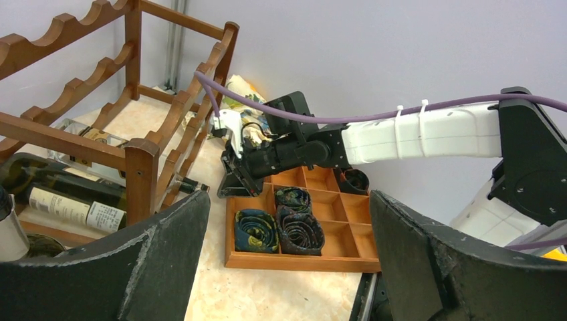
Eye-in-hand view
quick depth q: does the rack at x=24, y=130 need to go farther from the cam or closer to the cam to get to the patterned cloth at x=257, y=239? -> farther
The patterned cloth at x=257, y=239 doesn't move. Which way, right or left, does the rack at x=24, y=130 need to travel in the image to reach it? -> right
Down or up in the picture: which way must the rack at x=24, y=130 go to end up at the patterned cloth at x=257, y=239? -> down
